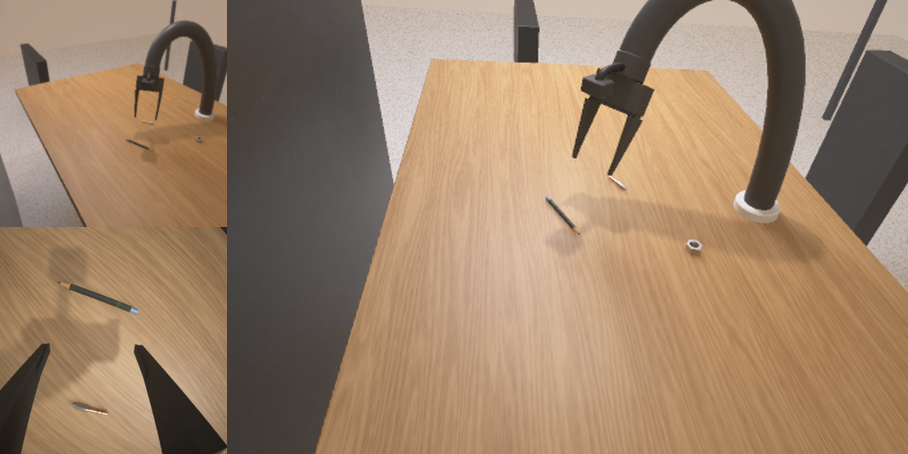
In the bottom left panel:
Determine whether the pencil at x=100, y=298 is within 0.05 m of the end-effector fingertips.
No
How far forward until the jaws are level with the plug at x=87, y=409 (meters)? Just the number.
0.027
